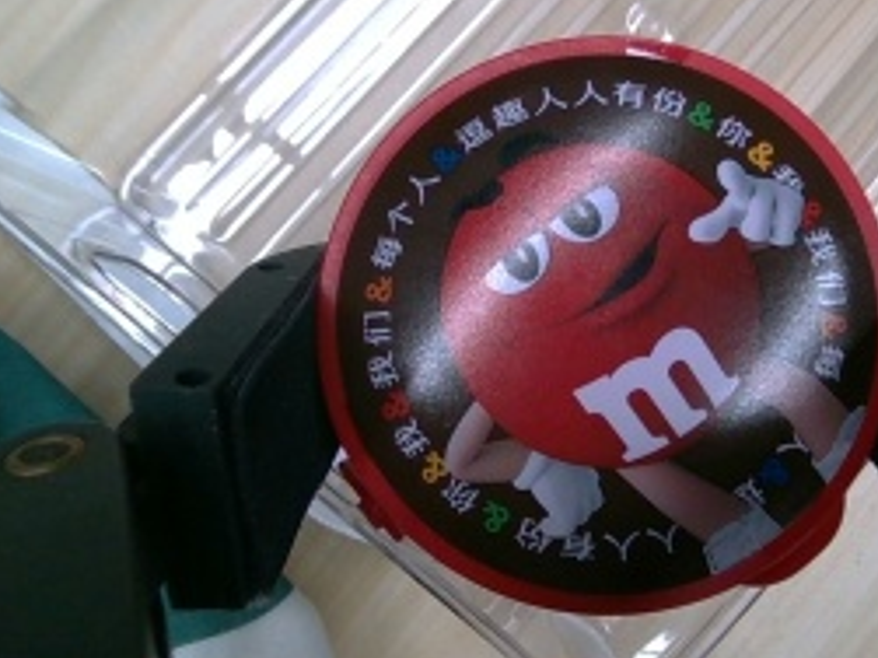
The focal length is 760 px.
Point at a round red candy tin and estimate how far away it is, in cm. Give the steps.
Position in the image: (610, 285)
Edges: (606, 40), (606, 610)
Size in the image = 610 − 40 = 570 px
Actual size ≈ 6.4 cm
Distance = focal length × actual size / size in the image = 760 × 6.4 / 570 = 8.5 cm
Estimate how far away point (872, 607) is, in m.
0.20
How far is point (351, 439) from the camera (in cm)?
8.6
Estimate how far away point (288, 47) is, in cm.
20.0
